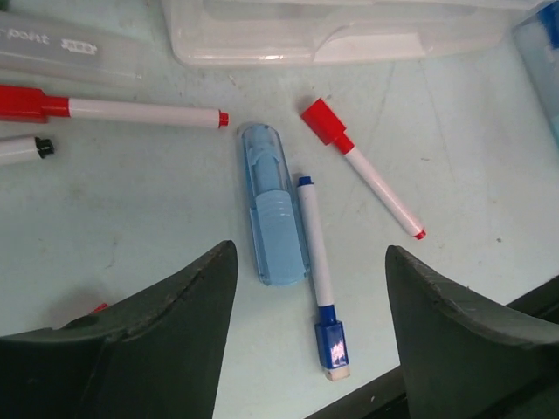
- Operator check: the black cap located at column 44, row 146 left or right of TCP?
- Left
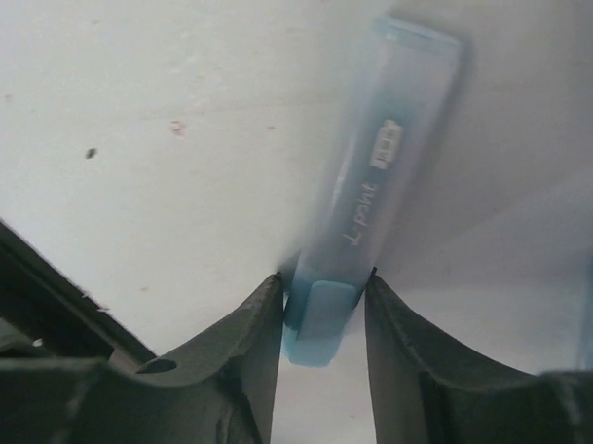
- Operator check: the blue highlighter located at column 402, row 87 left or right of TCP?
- Right
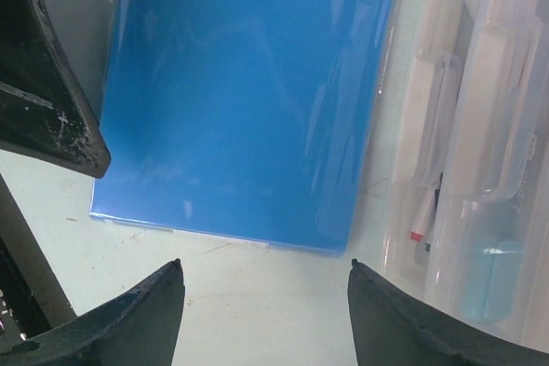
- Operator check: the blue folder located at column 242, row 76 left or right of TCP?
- Left
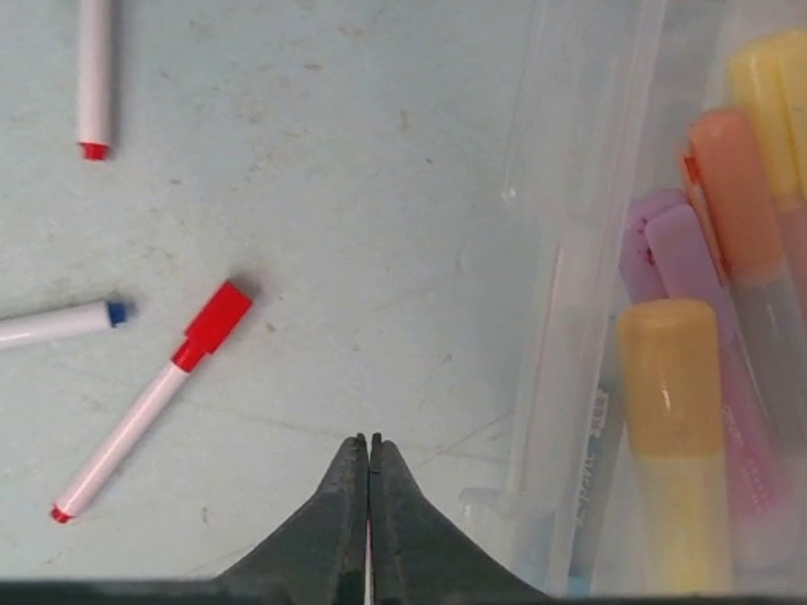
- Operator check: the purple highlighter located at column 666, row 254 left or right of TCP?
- Right
